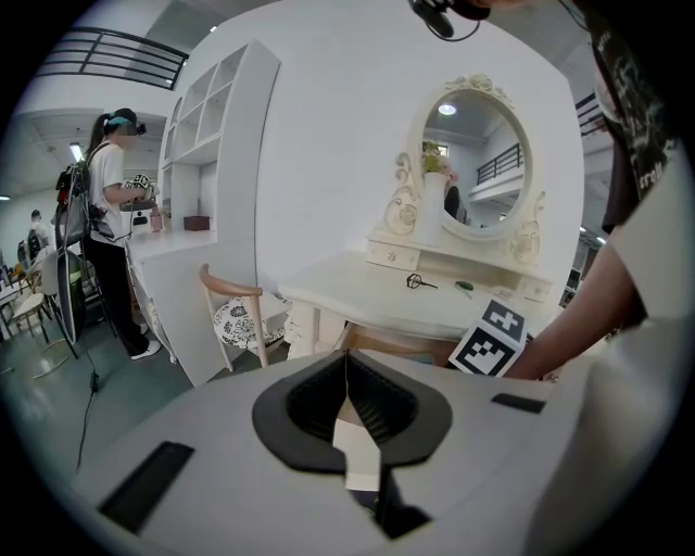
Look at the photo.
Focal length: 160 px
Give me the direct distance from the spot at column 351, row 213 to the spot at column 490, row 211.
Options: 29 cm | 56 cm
56 cm
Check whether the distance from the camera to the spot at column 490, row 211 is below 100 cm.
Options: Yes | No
Yes
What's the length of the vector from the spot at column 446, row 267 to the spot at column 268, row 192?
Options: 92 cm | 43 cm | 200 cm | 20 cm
92 cm
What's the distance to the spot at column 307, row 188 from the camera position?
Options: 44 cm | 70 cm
70 cm
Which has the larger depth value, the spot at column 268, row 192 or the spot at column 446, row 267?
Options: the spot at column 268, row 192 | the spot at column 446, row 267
the spot at column 268, row 192
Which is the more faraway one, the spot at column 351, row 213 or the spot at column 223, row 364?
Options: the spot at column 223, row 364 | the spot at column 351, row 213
the spot at column 223, row 364
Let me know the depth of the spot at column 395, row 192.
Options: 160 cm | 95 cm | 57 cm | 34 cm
57 cm
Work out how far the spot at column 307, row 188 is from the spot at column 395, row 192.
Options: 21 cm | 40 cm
40 cm
